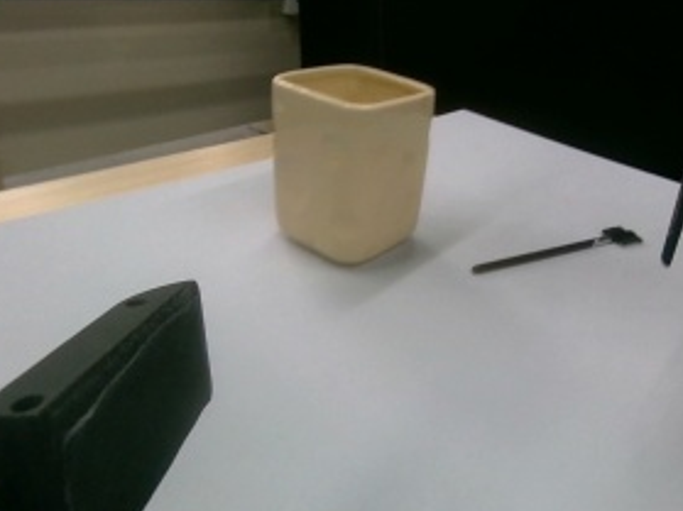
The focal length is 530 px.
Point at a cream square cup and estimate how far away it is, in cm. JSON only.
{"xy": [353, 111], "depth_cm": 29.2}
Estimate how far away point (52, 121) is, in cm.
131.9
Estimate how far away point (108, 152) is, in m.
1.452
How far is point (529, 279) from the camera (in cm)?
36.6
